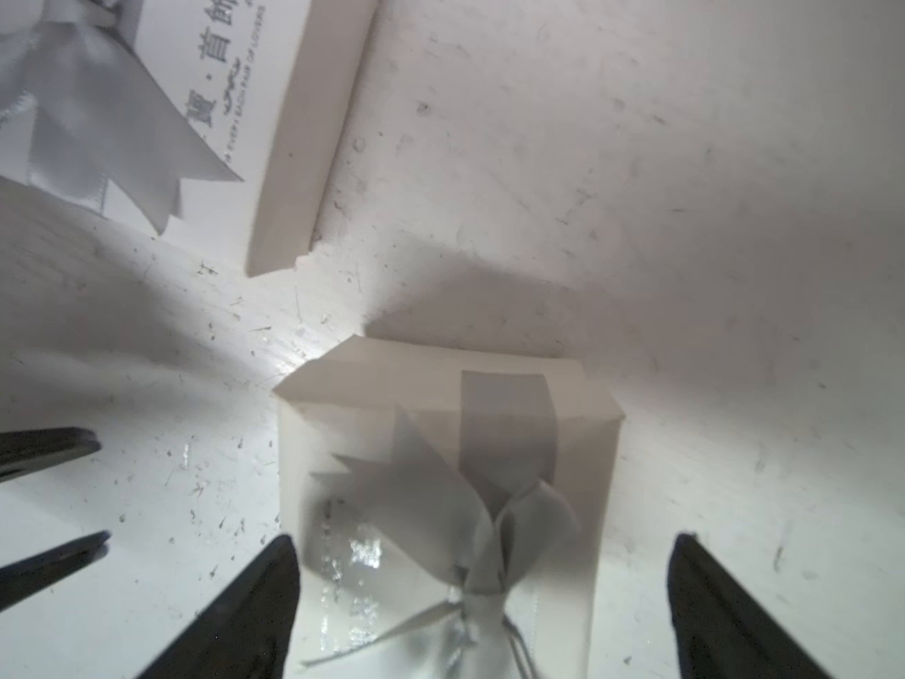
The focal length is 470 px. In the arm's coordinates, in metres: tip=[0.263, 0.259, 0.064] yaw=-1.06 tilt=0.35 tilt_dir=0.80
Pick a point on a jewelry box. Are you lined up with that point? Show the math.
Jewelry box: at (449, 414)
Where the gripper would land: (487, 559)
Gap right in the picture ≈ -0.008 m
Gap up in the picture ≈ 0.026 m
Picture right, in the arm's axes = (cos(yaw), sin(yaw)) = (cos(-1.06), sin(-1.06)) = (0.489, -0.872)
Picture up, in the arm's axes = (-sin(yaw), cos(yaw)) = (0.872, 0.489)
Move = gap right × picture right + gap up × picture up = -0.008 × (0.489, -0.872) + 0.026 × (0.872, 0.489) = (0.019, 0.020) m
Target = tip + move = (0.263, 0.259) + (0.019, 0.020) = (0.282, 0.279) m
Length of the move = √(0.019² + 0.020²) = 0.028 m
Lined up (within 0.02 m)? 0.028 ≥ 0.02, so no
